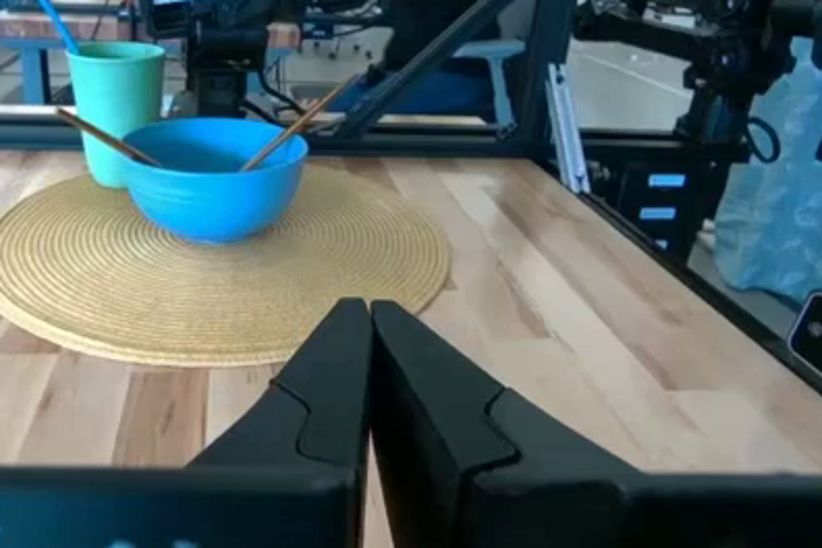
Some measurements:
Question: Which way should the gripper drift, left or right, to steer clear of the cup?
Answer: Right

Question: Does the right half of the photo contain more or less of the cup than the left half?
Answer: Less

